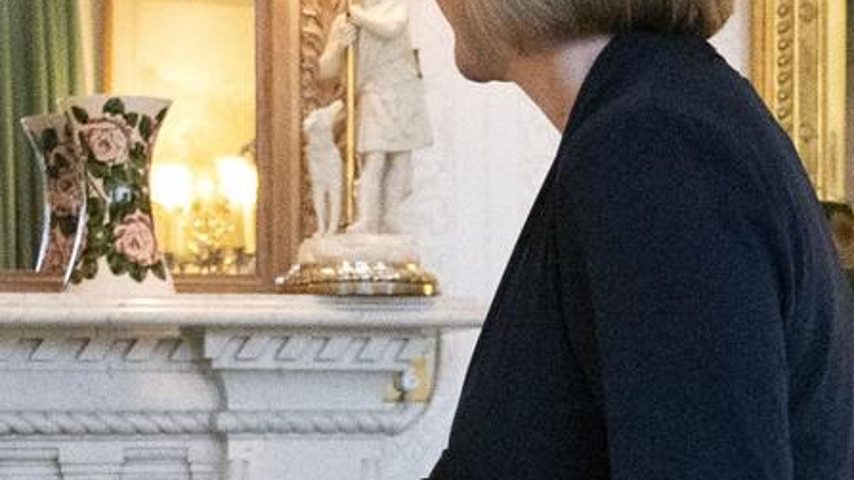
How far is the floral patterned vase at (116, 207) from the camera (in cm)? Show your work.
Edges: (117, 95), (121, 296)
Actual size ≈ 32.3 cm
Size in the image = sqrt((121 - 117)^2 + (296 - 95)^2) = 201 px
Focal length ≈ 2450 px
Depth = focal length * actual size / size in the image = 2450 * 32.3 / 201 = 393.7 cm
